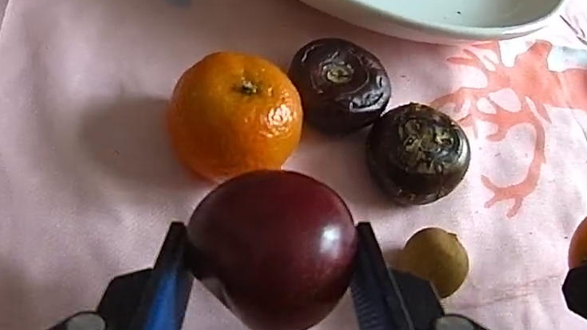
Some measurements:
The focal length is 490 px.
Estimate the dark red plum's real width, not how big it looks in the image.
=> 3.9 centimetres
